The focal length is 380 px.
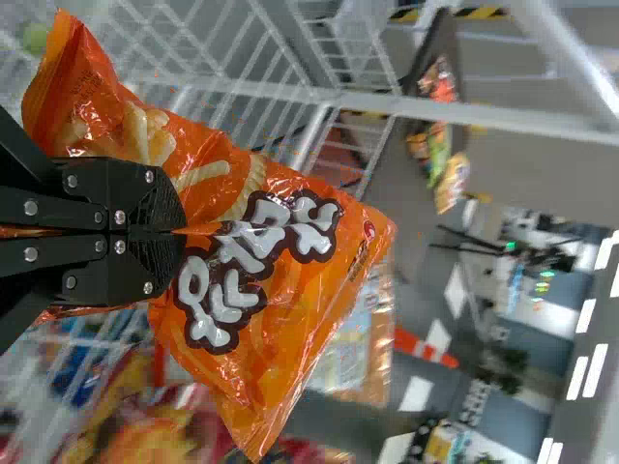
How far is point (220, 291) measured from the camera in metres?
0.165

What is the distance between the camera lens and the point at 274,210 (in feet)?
0.591

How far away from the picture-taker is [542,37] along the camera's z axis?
1.008 feet

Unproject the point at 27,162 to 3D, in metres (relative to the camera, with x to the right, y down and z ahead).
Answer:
(-0.077, -0.018, 0.102)

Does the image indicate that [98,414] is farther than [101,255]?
Yes

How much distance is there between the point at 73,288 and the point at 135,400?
252 mm

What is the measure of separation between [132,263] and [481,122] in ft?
1.261

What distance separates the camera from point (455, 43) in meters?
1.205

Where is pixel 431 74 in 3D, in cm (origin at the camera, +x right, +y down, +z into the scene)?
(35.1, -46.2, 112.8)

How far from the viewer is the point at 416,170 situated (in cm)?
126.7

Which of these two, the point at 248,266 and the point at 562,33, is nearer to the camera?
the point at 248,266

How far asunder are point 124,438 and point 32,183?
0.272 meters

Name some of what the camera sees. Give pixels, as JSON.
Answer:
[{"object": "Gamjakkang bag", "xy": [280, 261]}]

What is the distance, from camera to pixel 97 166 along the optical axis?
0.118 m

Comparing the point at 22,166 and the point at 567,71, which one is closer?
the point at 22,166

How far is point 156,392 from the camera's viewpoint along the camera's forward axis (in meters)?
0.335

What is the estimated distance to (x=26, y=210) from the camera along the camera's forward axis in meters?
0.098
